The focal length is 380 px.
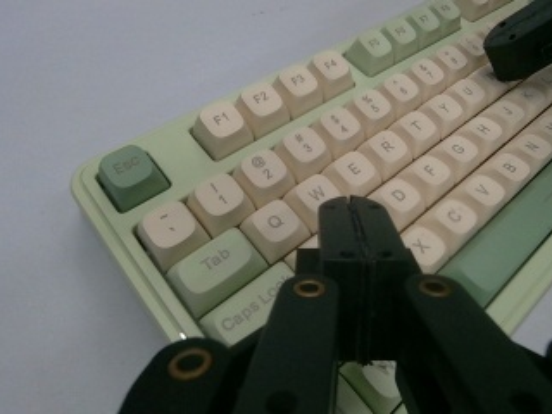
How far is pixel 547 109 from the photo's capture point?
17.1 cm

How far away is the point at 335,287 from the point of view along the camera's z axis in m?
0.07

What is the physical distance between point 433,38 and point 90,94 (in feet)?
0.61

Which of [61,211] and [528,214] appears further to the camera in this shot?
[61,211]

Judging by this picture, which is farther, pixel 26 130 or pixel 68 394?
pixel 26 130

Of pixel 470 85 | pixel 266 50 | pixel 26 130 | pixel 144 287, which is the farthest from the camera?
pixel 266 50

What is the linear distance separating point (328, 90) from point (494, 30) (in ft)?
0.27

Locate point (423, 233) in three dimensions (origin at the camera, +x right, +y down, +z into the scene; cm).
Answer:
(5.1, 0.9, 12.6)

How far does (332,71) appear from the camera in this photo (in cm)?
16.3

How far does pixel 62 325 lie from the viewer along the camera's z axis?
0.462 feet

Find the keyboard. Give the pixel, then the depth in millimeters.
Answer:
(392, 156), 145 millimeters

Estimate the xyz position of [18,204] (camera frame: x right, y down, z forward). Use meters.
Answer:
(-0.110, -0.001, 0.170)

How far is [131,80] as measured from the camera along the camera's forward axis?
216 millimetres

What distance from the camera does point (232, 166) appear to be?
0.476 ft

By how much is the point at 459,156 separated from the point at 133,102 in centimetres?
16.5

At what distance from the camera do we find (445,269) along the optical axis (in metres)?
0.12

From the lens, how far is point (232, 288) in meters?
0.12

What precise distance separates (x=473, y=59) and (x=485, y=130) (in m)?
0.05
